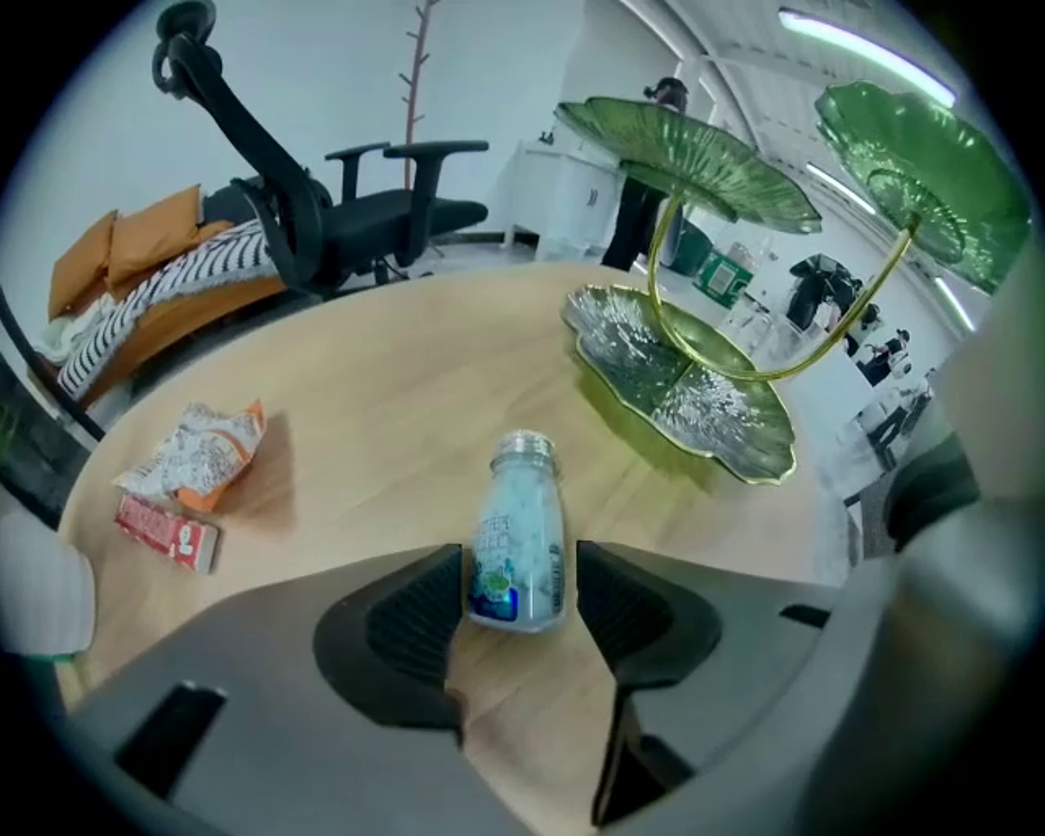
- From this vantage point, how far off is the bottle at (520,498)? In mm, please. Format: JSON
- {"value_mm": 97}
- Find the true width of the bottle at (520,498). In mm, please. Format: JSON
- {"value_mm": 37}
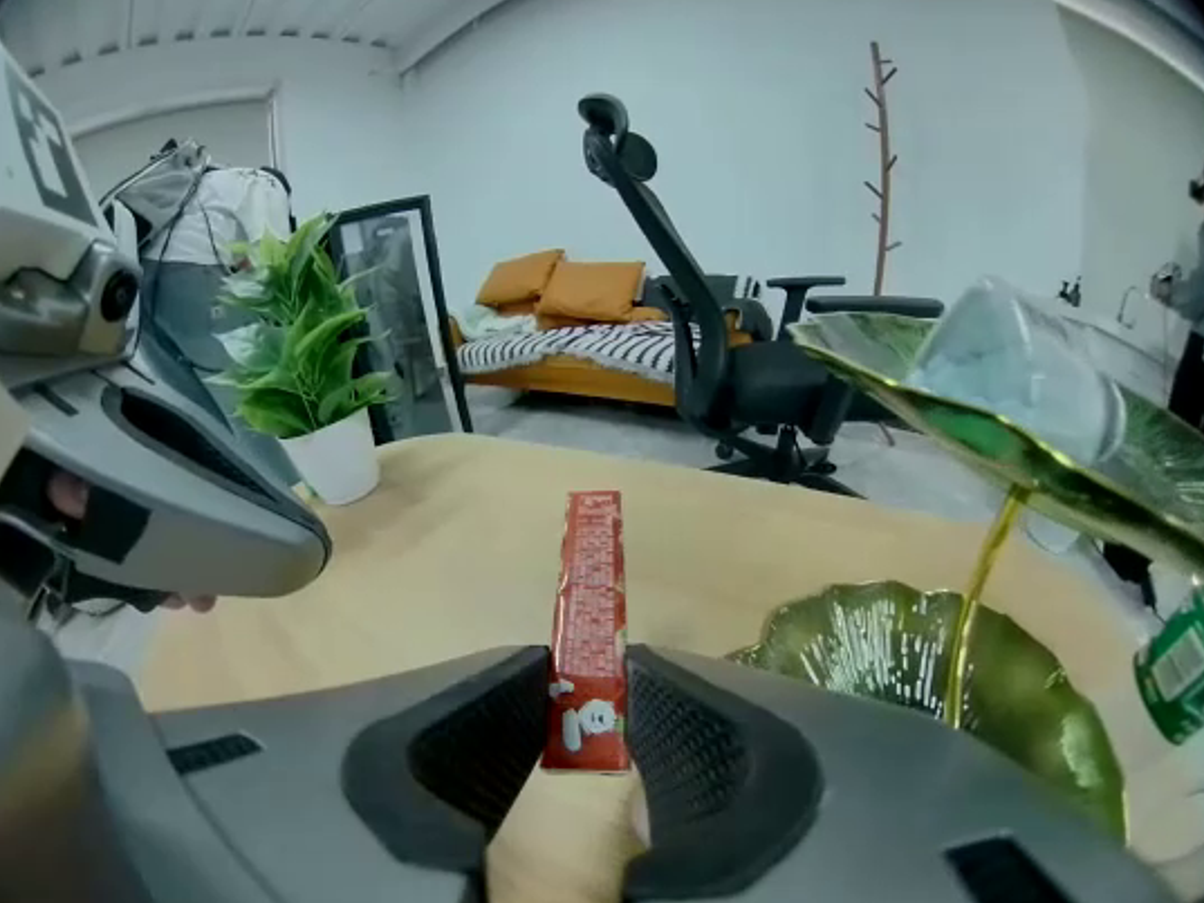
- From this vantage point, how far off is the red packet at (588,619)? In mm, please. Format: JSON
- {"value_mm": 119}
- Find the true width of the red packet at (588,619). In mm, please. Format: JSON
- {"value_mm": 26}
